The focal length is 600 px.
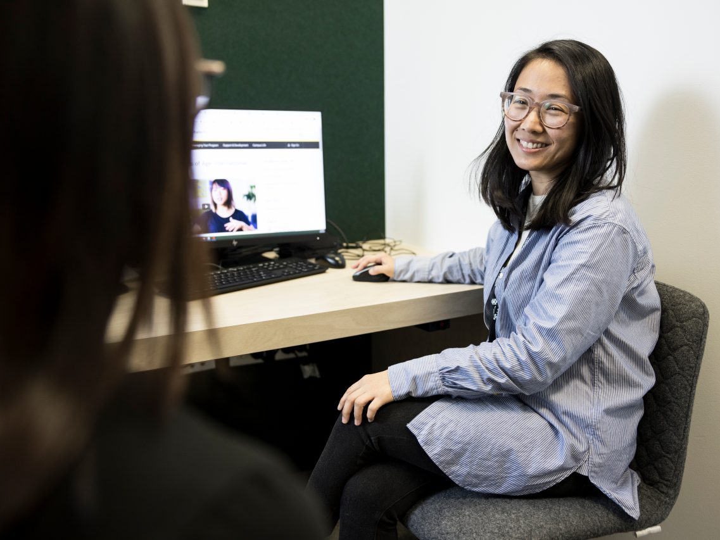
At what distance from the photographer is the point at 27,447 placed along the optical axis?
0.93 ft

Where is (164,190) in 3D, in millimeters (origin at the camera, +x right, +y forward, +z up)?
(-106, 326, 43)

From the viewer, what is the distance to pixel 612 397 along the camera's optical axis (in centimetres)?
100

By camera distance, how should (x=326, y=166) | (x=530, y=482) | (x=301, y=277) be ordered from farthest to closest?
(x=326, y=166) → (x=301, y=277) → (x=530, y=482)

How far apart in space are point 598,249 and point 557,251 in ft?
0.26

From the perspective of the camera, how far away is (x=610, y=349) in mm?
1003

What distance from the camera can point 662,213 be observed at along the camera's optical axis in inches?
46.3

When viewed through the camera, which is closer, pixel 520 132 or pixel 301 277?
pixel 520 132

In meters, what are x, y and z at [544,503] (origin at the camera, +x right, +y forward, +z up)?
(0.30, 0.98, -0.38)

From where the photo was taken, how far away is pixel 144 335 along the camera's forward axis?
1.19ft

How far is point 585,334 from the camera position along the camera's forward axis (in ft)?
3.13

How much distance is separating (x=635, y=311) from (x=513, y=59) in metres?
0.76

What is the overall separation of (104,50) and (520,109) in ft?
3.24

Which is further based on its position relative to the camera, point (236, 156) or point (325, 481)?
point (236, 156)

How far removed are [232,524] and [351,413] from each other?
2.72ft

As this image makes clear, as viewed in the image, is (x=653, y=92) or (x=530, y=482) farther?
(x=653, y=92)

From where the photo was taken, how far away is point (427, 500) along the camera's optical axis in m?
1.03

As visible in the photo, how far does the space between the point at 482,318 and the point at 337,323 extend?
0.56 m

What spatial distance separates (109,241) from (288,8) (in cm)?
173

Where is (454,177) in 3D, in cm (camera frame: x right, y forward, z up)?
(28, 176, 27)

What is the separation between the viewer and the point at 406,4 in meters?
1.87

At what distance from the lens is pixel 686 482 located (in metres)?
1.21

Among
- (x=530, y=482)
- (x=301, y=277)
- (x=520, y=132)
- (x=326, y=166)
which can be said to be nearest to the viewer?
(x=530, y=482)
